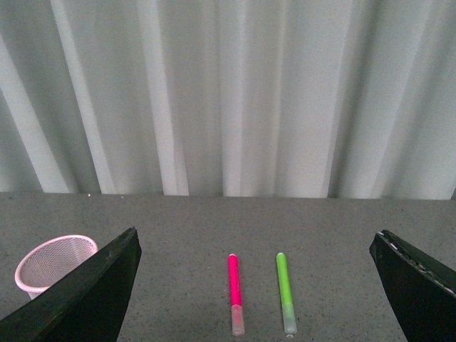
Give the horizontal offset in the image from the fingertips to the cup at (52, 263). That's 23.8 cm left.
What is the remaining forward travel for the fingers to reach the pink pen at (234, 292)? The pink pen at (234, 292): 19.7 cm.
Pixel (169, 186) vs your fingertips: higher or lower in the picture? In the picture, pixel (169, 186) appears higher than the fingertips.
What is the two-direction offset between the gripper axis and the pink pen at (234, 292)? Go 0.1 cm right and 28.8 cm down.
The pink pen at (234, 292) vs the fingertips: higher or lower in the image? The pink pen at (234, 292) is lower in the image.
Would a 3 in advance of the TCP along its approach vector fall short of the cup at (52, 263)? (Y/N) Y.
